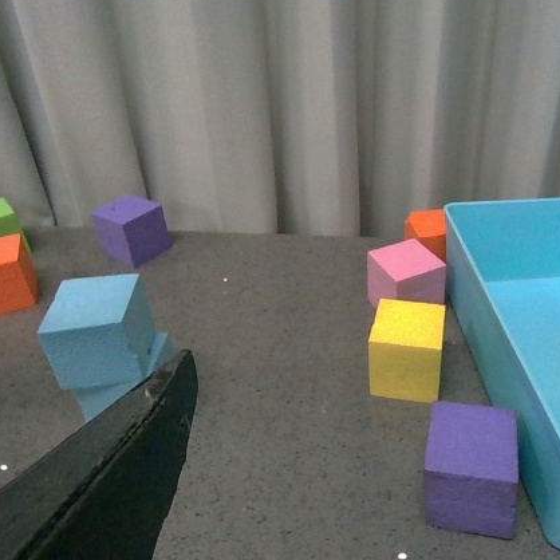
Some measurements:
how wide is the purple cube at (472, 446), more than 9 cm?
A: Yes B: No
B
what depth is the purple cube at (472, 446) at
A: 34.8 cm B: 17.7 cm
A
